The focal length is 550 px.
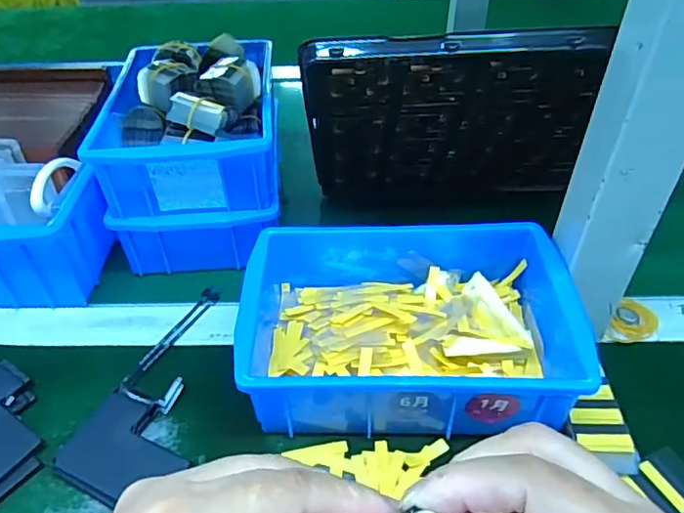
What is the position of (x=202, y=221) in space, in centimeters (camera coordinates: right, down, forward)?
(-10.7, -2.7, 41.6)

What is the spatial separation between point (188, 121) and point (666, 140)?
0.307 meters

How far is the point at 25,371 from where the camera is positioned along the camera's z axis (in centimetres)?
37.3

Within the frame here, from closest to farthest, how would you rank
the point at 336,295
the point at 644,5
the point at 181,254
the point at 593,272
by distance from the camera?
1. the point at 644,5
2. the point at 593,272
3. the point at 336,295
4. the point at 181,254

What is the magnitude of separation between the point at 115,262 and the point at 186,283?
0.227 feet

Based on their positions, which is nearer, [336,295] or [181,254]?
[336,295]

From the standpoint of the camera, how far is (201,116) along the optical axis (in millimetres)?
401

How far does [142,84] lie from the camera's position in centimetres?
44.4

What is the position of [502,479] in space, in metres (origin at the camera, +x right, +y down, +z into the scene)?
(0.047, 0.065, 0.163)

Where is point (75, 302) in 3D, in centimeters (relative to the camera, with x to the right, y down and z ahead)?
(-20.7, 3.6, 42.0)

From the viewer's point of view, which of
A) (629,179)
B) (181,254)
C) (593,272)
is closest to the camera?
(629,179)

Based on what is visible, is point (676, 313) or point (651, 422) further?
point (676, 313)

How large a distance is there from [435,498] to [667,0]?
0.231 meters

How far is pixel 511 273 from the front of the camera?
0.403 meters

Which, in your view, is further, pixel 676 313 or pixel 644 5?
pixel 676 313

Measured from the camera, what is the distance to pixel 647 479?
320mm

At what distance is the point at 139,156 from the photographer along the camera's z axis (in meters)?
0.377

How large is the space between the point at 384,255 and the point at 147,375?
0.613 ft

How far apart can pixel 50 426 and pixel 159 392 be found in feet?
0.229

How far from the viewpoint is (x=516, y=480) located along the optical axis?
16.1cm

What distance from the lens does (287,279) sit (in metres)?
0.420

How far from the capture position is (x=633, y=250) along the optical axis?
0.338 m

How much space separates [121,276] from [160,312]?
58mm
